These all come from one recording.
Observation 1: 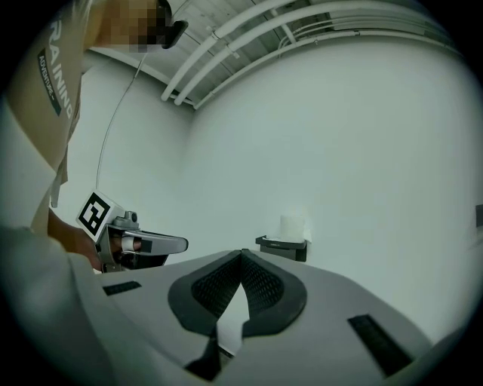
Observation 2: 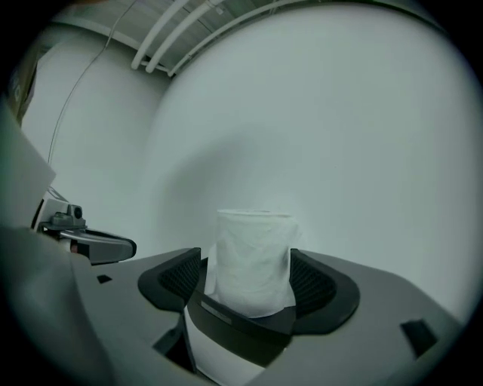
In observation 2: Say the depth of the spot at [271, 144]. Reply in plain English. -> The distance from the camera to the spot at [271, 144] is 17.7 cm.
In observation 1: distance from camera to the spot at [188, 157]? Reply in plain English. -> The camera depth at the spot at [188, 157] is 110.5 cm.
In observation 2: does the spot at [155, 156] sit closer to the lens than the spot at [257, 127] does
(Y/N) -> N.
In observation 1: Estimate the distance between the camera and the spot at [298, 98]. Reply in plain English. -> The spot at [298, 98] is at a depth of 49.9 cm.
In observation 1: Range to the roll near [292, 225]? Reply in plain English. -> Seen from the camera, the roll near [292, 225] lies at a depth of 37.1 cm.
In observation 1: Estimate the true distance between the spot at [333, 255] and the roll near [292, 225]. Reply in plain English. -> The vector from the spot at [333, 255] to the roll near [292, 225] has a length of 19.9 cm.
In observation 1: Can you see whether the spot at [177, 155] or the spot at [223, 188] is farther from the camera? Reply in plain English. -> Given the spot at [177, 155] and the spot at [223, 188], the farther one from the lens is the spot at [177, 155].
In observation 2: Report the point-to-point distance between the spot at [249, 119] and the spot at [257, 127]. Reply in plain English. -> A straight line from the spot at [249, 119] to the spot at [257, 127] would be 3.1 cm long.
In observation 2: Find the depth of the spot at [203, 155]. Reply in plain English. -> From the lens, the spot at [203, 155] is about 26.8 cm away.
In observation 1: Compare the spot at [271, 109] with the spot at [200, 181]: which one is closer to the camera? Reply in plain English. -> In the depth comparison of the spot at [271, 109] and the spot at [200, 181], the closer one is the spot at [271, 109].
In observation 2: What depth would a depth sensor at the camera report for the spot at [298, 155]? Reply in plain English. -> Along the camera's viewing axis, the spot at [298, 155] is 15.3 cm out.
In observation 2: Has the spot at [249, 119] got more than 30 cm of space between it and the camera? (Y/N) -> N.
